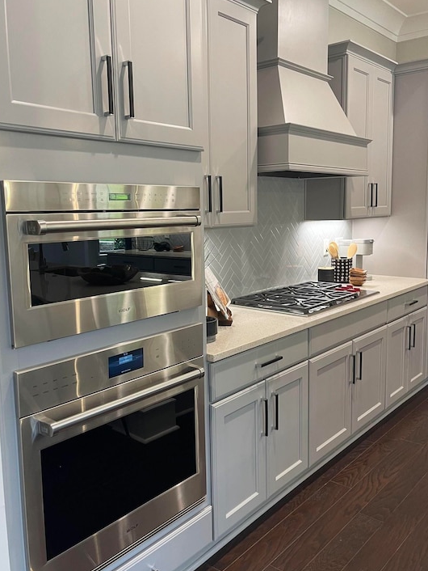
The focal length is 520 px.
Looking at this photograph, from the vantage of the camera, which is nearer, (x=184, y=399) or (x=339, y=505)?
(x=184, y=399)

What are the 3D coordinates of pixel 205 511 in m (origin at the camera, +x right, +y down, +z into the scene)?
(-0.03, 0.91, 2.14)

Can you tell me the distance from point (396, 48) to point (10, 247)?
4.45 metres

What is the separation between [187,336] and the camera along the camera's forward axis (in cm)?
197

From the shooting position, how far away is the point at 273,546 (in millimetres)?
2354

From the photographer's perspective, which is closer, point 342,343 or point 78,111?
point 78,111

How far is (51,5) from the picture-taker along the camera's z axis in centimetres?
143

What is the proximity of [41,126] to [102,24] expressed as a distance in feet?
1.31

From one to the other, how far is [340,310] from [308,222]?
3.54 ft

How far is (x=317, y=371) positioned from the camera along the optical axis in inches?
108

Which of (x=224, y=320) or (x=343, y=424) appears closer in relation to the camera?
(x=224, y=320)

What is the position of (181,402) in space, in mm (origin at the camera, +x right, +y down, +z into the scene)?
(-122, 436, 1962)

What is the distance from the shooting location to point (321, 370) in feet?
9.08

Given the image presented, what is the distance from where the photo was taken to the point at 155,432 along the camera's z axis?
6.16ft

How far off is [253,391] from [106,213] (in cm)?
111

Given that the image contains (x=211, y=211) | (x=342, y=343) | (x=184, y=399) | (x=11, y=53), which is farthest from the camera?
(x=342, y=343)

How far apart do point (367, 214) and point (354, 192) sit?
277 millimetres

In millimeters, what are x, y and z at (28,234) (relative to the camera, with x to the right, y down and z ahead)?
(-508, -139, 1428)

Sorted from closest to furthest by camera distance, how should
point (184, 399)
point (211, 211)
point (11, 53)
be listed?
point (11, 53), point (184, 399), point (211, 211)

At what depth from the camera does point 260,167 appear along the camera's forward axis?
273 cm

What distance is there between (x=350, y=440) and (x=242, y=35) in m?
2.37

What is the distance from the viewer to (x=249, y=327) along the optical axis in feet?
8.33

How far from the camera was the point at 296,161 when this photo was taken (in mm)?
2688
